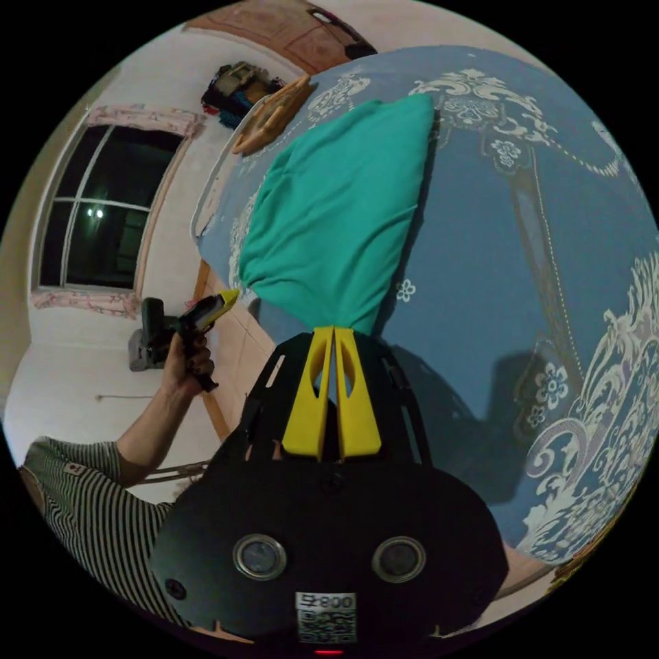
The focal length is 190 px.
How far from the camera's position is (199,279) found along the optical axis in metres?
3.170

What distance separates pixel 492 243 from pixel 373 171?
0.729 ft

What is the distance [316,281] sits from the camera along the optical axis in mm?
304

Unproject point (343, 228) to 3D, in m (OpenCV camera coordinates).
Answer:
(0.018, -0.174, 0.281)

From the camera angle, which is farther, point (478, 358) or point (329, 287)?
point (329, 287)

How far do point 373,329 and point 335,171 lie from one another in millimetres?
322

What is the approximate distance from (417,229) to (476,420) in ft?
0.880

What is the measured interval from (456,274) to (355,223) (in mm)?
167

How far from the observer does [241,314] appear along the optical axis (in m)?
2.144

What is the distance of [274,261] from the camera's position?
0.351 metres

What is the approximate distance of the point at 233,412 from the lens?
7.829 ft

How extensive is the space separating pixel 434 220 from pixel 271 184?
1.289 ft

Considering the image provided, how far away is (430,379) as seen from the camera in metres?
0.226

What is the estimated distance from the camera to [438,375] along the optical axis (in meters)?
0.220

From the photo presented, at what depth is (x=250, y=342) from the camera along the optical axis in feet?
6.553

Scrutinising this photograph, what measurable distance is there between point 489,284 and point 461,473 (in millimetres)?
246

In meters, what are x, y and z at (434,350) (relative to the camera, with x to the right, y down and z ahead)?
(0.130, 0.017, 0.225)

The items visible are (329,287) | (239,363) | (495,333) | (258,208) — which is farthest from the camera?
(239,363)

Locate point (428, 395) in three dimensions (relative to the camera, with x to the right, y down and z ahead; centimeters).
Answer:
(12.4, 7.5, 22.6)

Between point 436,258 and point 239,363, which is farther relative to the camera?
point 239,363

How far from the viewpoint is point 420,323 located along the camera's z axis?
23.8 cm

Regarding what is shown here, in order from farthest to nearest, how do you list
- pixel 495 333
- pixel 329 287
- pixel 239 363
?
pixel 239 363, pixel 329 287, pixel 495 333

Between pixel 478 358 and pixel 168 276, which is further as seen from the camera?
pixel 168 276
